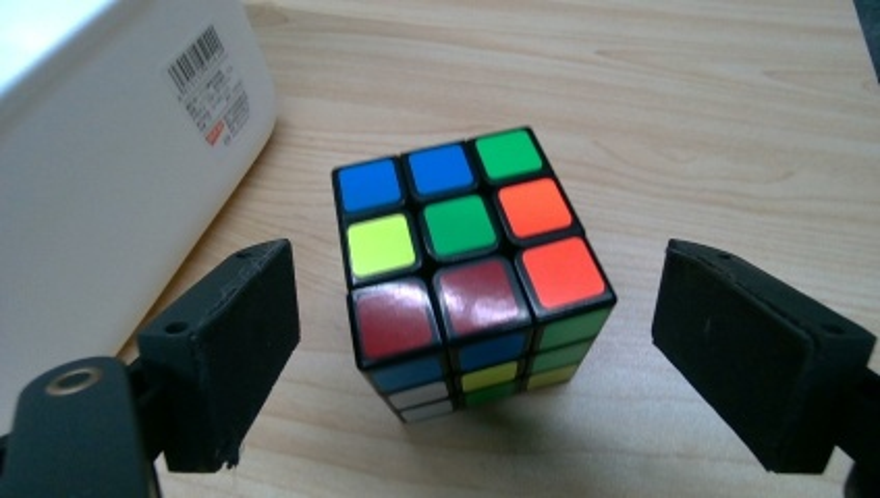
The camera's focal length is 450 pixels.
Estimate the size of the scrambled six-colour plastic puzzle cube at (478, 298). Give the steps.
Actual size ≈ 7.2 cm
Endpoints: (443, 146), (501, 396)
Apparent size = √((501 − 443)² + (396 − 146)²) = 257 px
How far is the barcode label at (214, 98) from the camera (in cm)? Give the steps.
Actual size ≈ 3.5 cm
Endpoints: (188, 46), (233, 137)
Apparent size = √((233 − 188)² + (137 − 46)²) = 102 px
Depth = focal length × actual size ÷ apparent size = 450 × 3.5 ÷ 102 = 15.4 cm
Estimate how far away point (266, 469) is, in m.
0.13
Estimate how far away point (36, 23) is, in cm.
10.5
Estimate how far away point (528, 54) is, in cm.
22.6
